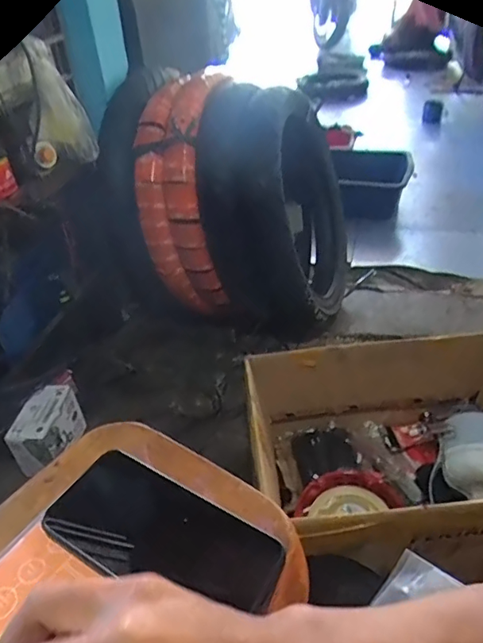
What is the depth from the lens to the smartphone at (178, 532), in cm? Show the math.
Opposite edges: (66, 489), (269, 603)
Actual span across the line of sight: about 16.9 cm
Span in the image = sqrt((269 - 66)^2 + (603 - 489)^2) = 233 px
Focal length: about 510 px
Distance from the camera = focal length * actual span / span in the image = 510 * 16.9 / 233 = 37.0 cm
